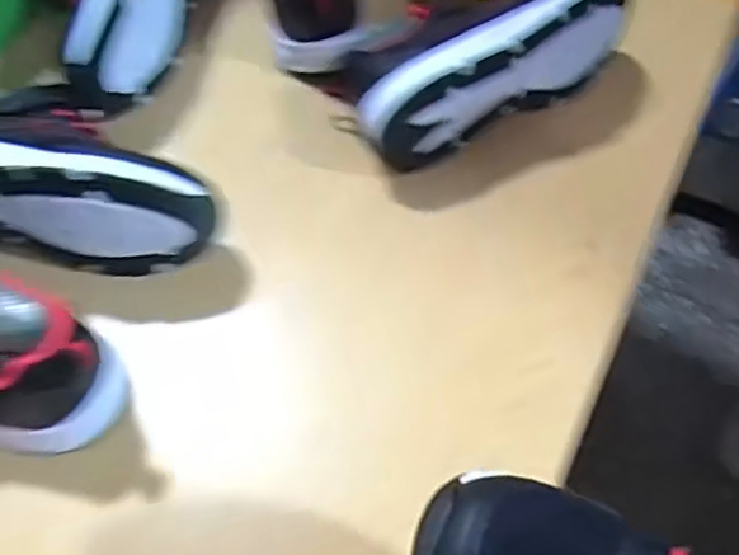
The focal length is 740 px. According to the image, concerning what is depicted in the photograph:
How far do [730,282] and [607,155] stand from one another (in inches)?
40.28

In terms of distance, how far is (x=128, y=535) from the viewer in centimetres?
38.4

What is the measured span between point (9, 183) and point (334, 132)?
0.204 meters

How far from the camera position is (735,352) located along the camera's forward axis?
1.345 m

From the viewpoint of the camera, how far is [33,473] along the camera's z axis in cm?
38.4

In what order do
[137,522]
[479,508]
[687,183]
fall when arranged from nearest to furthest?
1. [479,508]
2. [137,522]
3. [687,183]

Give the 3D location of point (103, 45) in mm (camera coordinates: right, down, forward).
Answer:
(-164, -144, 462)

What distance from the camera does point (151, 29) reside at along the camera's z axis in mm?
493

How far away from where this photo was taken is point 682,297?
53.29 inches

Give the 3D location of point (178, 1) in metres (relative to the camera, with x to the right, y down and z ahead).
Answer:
(-0.133, -0.192, 0.518)

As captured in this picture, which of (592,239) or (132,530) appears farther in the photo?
(592,239)

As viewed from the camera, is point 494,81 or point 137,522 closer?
point 137,522

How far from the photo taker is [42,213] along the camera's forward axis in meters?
0.406

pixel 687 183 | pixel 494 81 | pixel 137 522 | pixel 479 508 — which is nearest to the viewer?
pixel 479 508

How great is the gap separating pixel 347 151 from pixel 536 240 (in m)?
0.140

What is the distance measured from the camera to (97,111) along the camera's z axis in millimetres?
492

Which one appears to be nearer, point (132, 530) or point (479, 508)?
point (479, 508)

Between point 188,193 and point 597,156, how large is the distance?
0.828 feet

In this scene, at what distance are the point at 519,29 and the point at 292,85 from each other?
16.0cm

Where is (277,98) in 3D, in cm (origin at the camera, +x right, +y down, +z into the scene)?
(-6.3, -12.4, 51.2)

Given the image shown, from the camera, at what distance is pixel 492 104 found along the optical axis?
0.485 meters

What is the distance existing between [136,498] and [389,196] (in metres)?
0.237

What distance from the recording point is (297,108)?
0.510 metres
